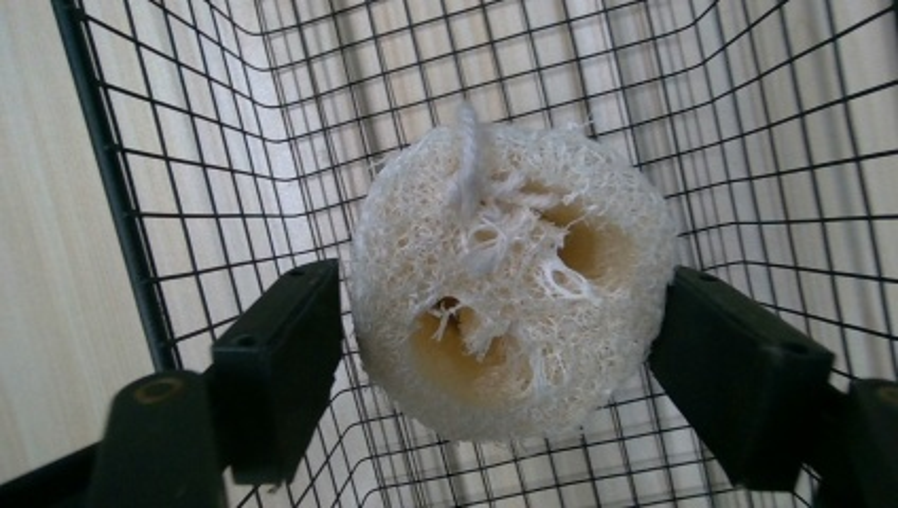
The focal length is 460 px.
Who is nearer to the camera, the loofah or the basket? Answer: The loofah sits closer.
Could you tell me the width of the loofah? Answer: About 51 millimeters across.
